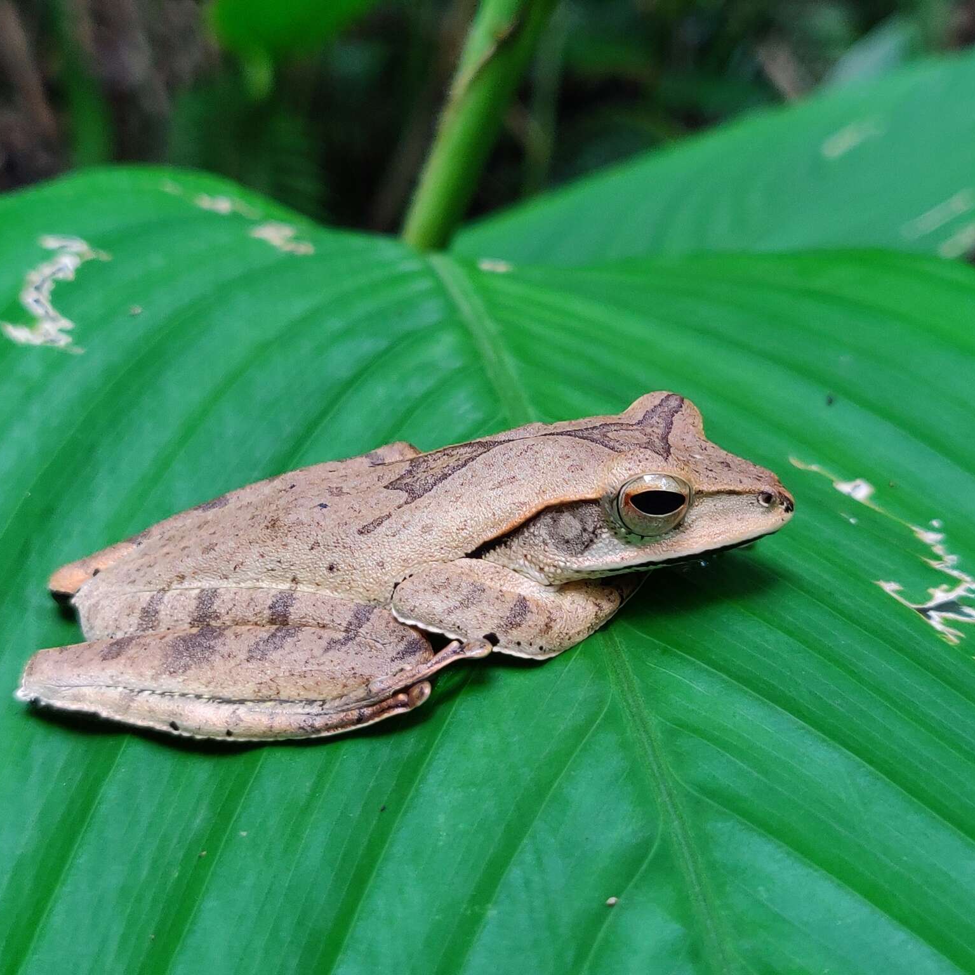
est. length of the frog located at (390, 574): 0.06 metres
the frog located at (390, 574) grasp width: 0.02 metres
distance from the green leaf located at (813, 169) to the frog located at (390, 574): 0.10 metres
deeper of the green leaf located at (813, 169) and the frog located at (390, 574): the green leaf
